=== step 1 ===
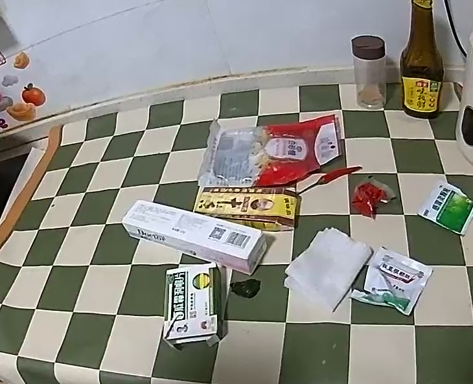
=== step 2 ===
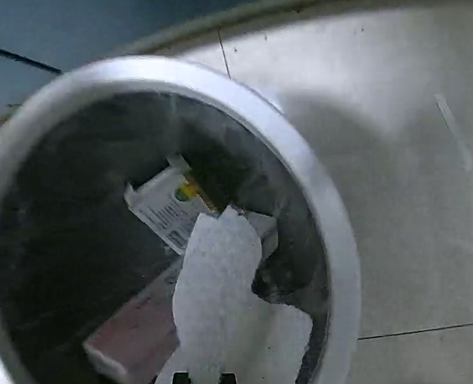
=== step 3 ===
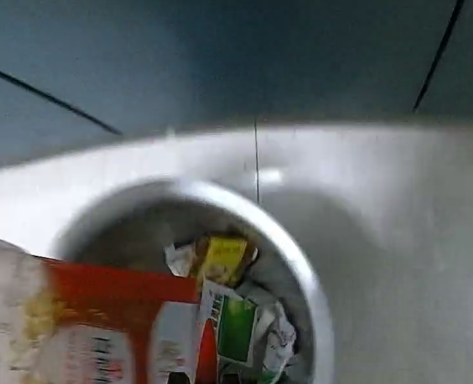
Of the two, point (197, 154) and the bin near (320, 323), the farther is point (197, 154).
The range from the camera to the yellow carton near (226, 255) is 376 millimetres.
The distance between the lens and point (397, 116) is 486 millimetres.
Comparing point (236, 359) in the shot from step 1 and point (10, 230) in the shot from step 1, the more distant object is point (10, 230) in the shot from step 1.
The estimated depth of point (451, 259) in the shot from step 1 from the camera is 455 millimetres.
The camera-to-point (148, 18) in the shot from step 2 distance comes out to 360 millimetres.
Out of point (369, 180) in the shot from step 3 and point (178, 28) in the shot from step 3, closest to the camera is point (178, 28) in the shot from step 3.
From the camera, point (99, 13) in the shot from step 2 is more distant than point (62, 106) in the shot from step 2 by 105 millimetres.
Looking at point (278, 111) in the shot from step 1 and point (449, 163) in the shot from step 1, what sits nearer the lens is point (449, 163) in the shot from step 1.
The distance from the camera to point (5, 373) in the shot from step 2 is 210 millimetres.
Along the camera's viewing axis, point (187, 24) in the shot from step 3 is 279 millimetres out.
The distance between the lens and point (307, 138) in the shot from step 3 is 528 millimetres.
